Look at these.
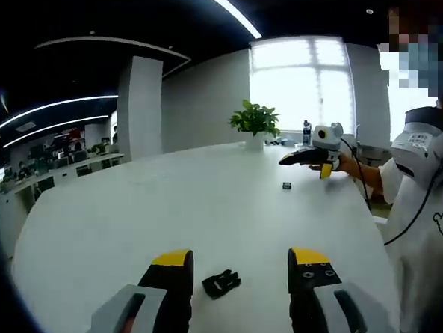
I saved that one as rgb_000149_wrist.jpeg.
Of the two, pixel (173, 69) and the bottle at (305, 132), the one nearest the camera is the bottle at (305, 132).
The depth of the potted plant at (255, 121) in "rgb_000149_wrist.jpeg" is one hundred eight centimetres.
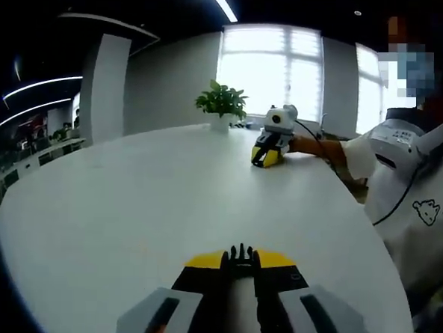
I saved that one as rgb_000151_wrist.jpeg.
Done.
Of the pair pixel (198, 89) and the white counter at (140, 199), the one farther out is pixel (198, 89).
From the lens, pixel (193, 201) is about twenty centimetres away.
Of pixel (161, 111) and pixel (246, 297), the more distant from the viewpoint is pixel (161, 111).
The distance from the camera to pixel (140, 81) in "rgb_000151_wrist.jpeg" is two hundred sixty-three centimetres.
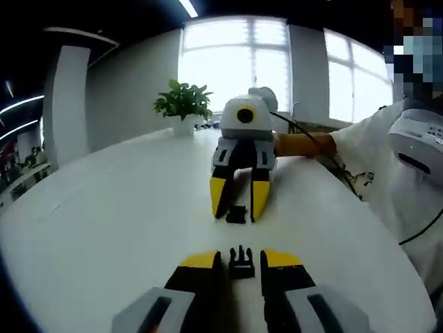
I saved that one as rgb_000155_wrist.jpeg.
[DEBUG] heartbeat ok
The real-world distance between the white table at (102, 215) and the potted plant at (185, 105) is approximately eighty-three centimetres.
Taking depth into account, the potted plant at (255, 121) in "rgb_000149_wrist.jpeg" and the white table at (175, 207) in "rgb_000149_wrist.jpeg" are ninety-six centimetres apart.
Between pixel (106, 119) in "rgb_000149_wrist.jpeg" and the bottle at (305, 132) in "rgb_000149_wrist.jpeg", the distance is five hundred thirty-eight centimetres.
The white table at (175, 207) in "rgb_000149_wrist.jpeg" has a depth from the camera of twenty-seven centimetres.
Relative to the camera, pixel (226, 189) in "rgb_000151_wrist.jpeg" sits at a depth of twenty-four centimetres.
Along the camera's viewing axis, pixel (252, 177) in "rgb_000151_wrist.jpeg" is twenty-nine centimetres out.
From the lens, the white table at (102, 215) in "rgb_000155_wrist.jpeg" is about seventeen centimetres away.
